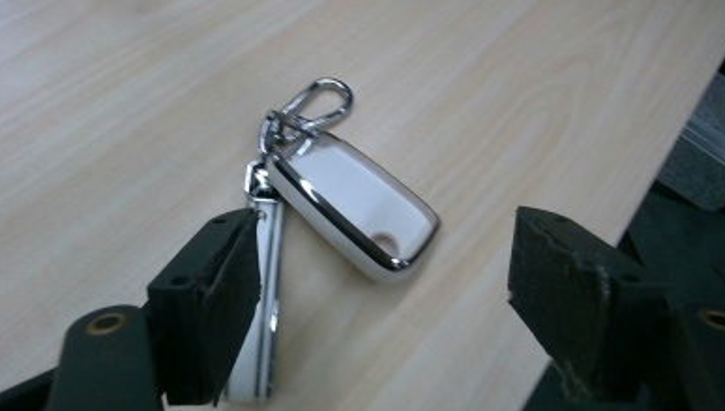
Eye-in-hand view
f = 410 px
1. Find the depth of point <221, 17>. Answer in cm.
20.2
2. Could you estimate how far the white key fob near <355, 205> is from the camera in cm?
15.3
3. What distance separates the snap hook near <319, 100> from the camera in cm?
19.2
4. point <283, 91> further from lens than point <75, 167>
yes
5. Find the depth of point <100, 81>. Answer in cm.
17.5
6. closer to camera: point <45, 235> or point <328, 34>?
point <45, 235>
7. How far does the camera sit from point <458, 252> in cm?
17.2
